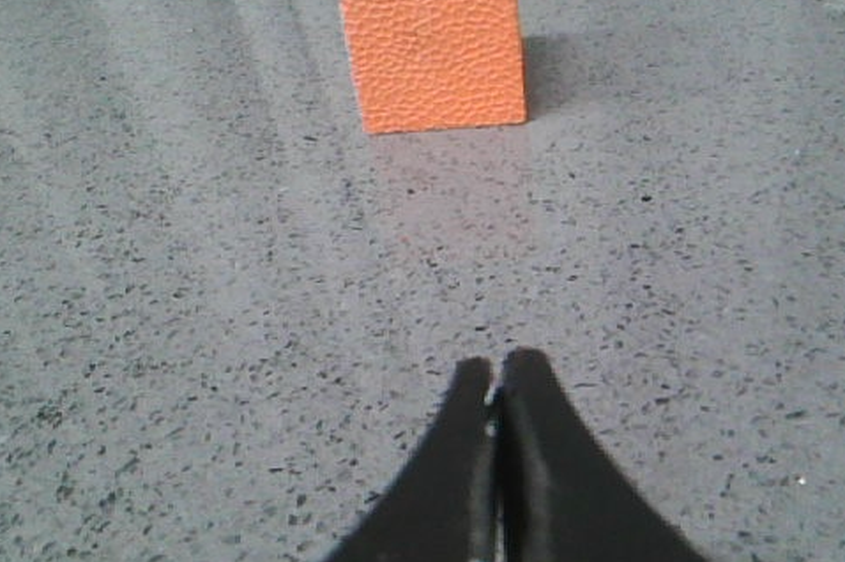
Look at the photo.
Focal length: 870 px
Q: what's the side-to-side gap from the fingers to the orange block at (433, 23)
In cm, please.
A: 2.6 cm left
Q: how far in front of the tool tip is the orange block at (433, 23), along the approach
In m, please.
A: 0.194 m
